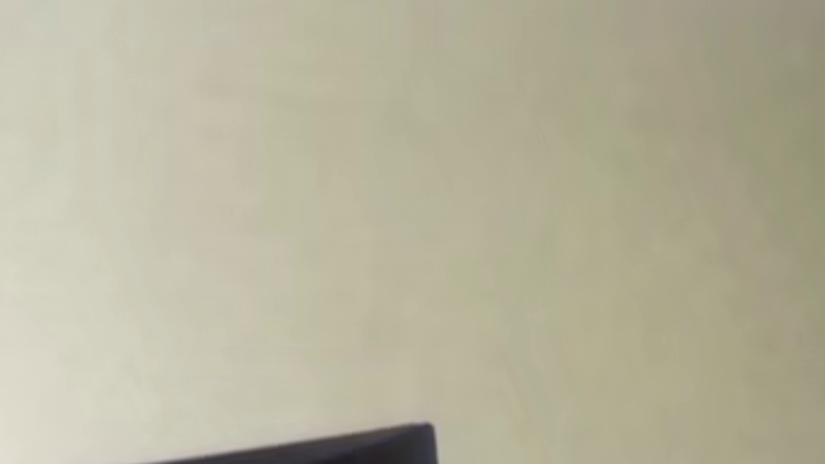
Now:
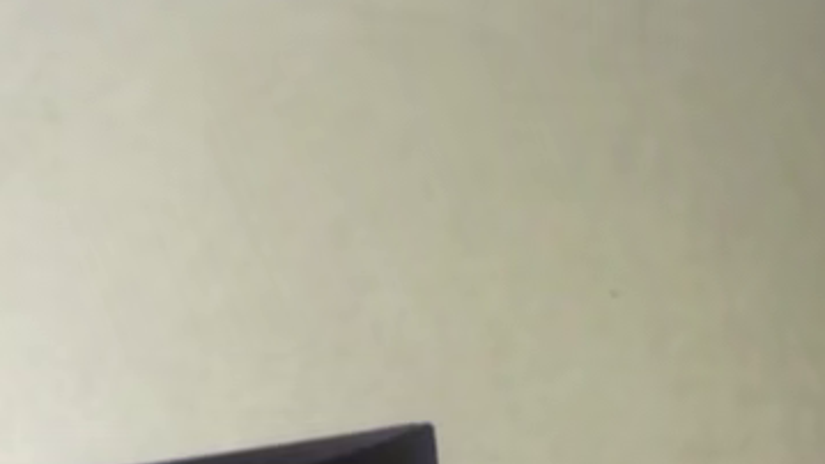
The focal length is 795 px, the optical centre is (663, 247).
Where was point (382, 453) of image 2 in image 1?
on the gripper
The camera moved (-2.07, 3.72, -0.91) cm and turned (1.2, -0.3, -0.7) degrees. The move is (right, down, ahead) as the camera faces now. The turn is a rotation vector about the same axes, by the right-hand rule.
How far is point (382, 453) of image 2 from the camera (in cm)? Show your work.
Match in image 1: it moves with the camera, so can't triangulate
Estimated depth ≈ 8.9 cm
